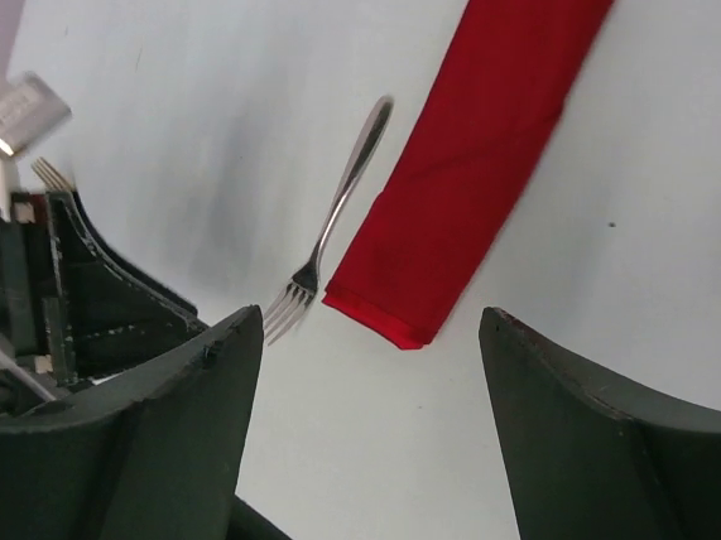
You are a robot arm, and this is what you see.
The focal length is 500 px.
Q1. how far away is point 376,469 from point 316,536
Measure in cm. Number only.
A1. 7.3

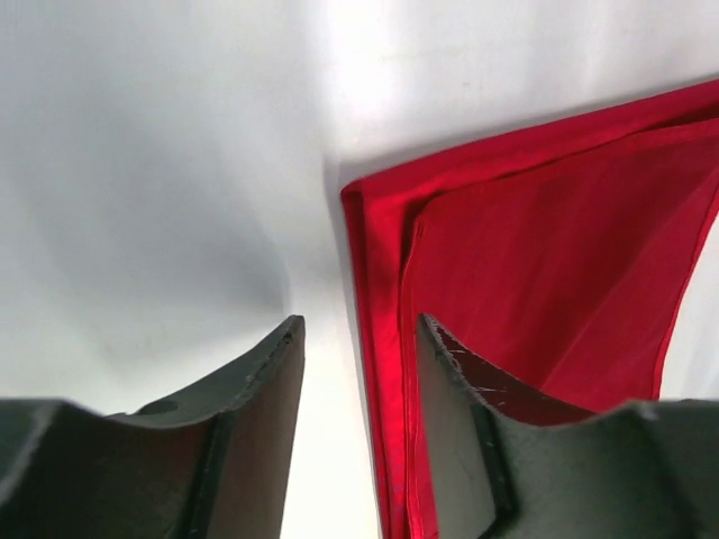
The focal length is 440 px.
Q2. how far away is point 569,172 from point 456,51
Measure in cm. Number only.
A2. 8.0

